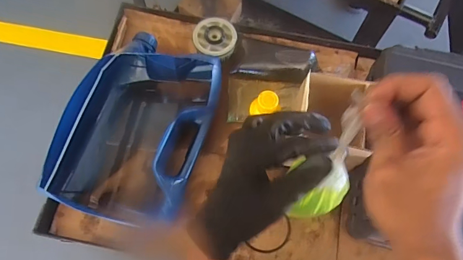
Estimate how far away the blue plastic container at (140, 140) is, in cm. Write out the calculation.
Endpoints: (151, 34), (87, 213)
True size: about 33.8 cm
Size in pixels = sqrt((151 - 87)^2 + (213 - 34)^2) = 190 px
Focal length: about 360 px
Depth = focal length * true size / size in pixels = 360 * 33.8 / 190 = 64.0 cm
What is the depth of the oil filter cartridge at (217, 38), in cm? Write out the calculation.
Endpoints: (192, 38), (237, 38)
True size: about 8.8 cm
Size in pixels = 237 - 192 = 45 px
Depth = focal length * true size / size in pixels = 360 * 8.8 / 45 = 70.4 cm
